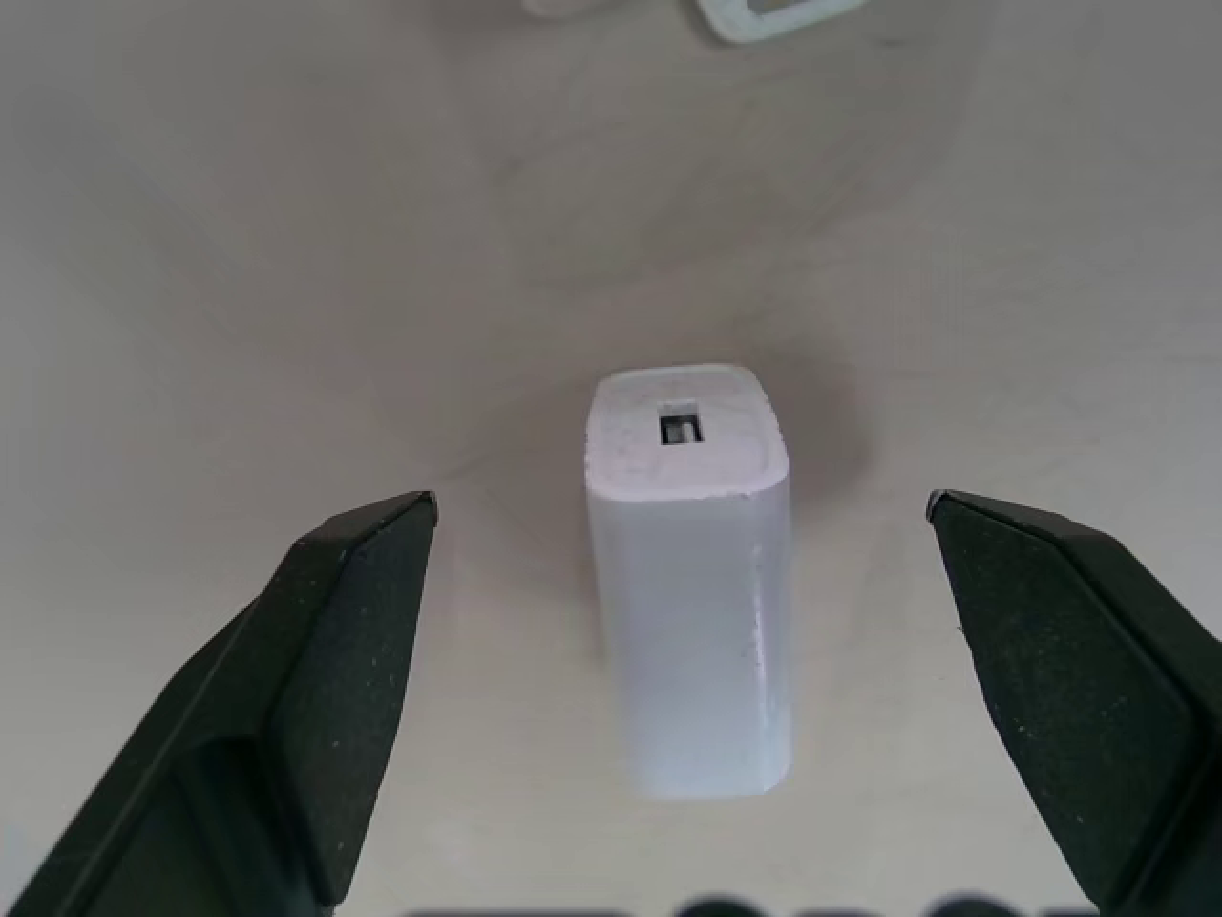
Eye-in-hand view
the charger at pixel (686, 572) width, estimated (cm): 2.4
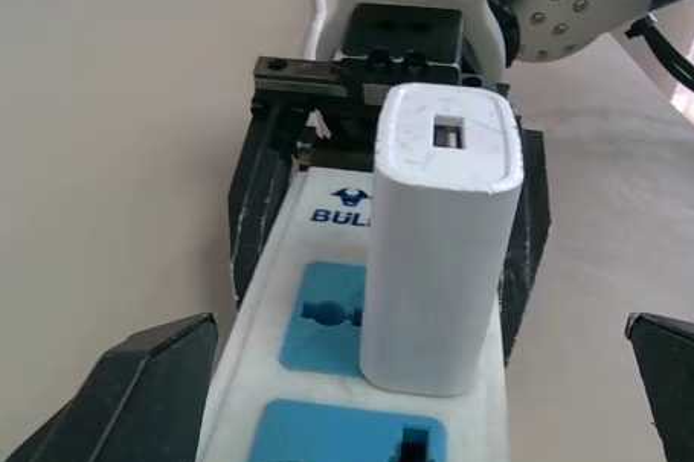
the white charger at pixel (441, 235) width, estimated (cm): 2.4
